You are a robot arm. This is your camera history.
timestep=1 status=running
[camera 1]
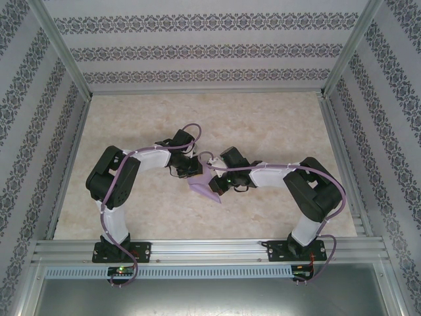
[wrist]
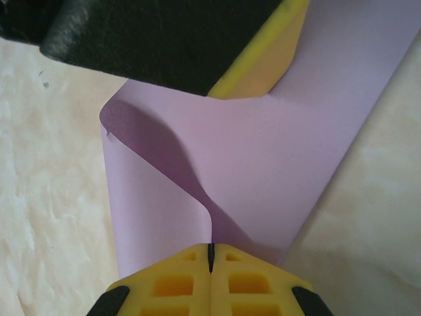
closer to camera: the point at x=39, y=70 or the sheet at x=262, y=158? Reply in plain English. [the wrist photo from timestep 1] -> It's the sheet at x=262, y=158.
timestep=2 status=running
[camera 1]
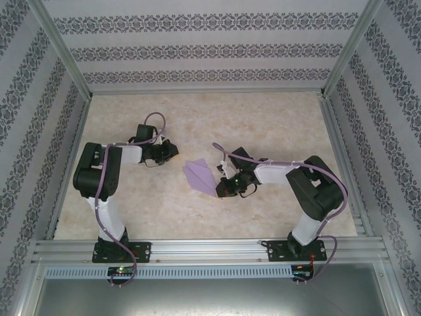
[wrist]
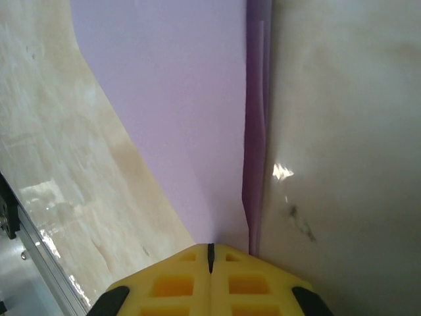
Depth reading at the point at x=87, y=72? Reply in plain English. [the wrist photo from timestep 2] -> Approximately 12.2 centimeters.
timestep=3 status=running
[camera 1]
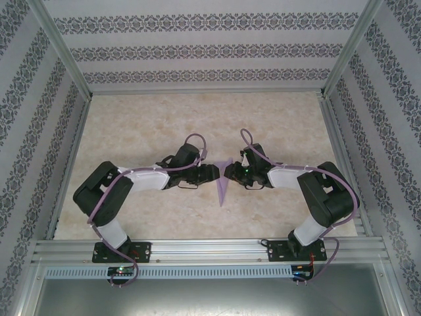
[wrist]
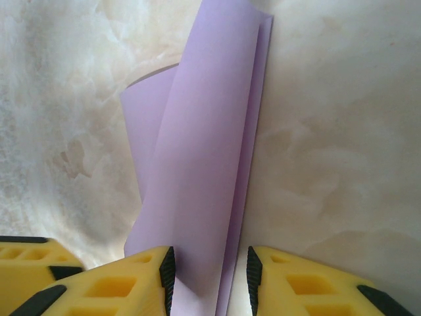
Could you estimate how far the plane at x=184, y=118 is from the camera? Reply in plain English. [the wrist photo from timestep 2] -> The plane at x=184, y=118 sits about 8.6 centimeters away.
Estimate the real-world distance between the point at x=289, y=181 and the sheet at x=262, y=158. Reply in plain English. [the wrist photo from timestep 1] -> Best guess: 1.2 centimeters.
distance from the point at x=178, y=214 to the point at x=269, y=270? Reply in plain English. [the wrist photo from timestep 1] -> roughly 4.6 centimeters
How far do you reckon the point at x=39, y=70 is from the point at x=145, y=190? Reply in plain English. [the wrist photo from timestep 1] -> They're about 11.2 centimeters apart.
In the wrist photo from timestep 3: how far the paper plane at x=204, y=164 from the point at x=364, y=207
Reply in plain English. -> Somewhere around 4.6 centimeters.
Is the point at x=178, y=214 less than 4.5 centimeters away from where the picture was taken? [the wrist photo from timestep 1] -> No
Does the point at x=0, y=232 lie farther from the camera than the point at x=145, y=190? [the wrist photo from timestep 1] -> Yes
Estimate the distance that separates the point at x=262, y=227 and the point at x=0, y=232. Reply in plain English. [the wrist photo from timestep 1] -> roughly 16.2 centimeters
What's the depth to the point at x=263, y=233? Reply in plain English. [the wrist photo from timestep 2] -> About 7.9 centimeters from the camera.
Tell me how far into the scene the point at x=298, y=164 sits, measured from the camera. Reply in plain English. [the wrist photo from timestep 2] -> Roughly 6.6 centimeters from the viewpoint.
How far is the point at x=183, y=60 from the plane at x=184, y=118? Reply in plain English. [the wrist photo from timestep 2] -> The distance is about 1.8 centimeters.
